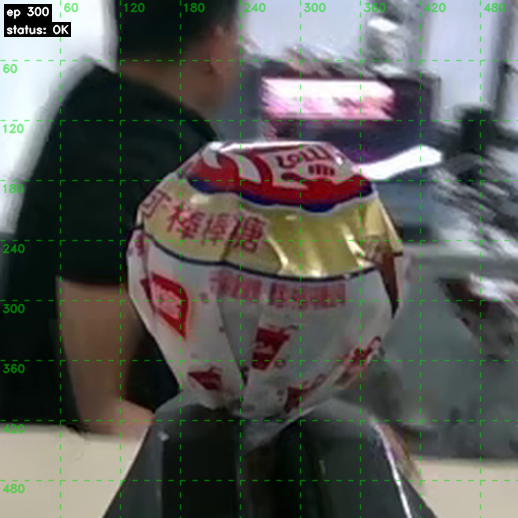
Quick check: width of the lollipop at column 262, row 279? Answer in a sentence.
Edge to edge, the lollipop at column 262, row 279 spans 2.6 cm.

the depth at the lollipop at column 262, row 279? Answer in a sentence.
From the viewpoint of this photo, the lollipop at column 262, row 279 is 7.8 cm away.

